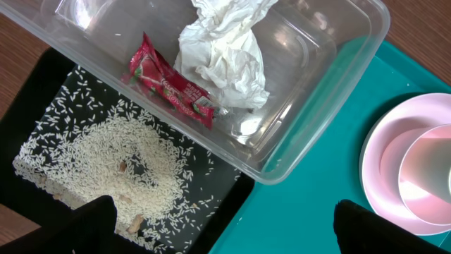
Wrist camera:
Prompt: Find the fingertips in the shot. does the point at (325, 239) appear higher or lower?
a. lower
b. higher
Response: a. lower

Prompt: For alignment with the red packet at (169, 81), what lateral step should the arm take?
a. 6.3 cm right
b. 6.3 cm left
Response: b. 6.3 cm left

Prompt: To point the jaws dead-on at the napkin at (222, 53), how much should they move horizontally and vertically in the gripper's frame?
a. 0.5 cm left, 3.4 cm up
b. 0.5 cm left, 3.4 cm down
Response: a. 0.5 cm left, 3.4 cm up

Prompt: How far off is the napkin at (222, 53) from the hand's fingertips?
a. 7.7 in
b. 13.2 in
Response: a. 7.7 in

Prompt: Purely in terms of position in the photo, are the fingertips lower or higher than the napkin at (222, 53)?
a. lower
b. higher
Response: a. lower

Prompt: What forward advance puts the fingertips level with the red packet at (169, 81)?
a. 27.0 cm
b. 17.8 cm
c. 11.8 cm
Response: b. 17.8 cm

